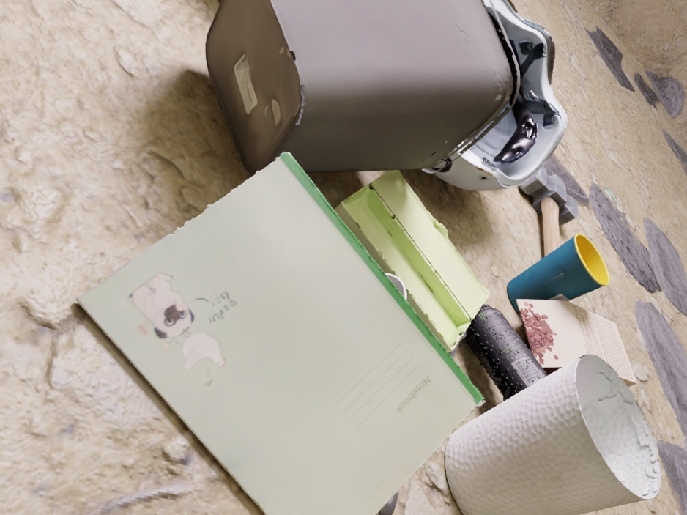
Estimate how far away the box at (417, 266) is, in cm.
71.7
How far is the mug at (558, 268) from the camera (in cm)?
91.1
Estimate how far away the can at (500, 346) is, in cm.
74.0
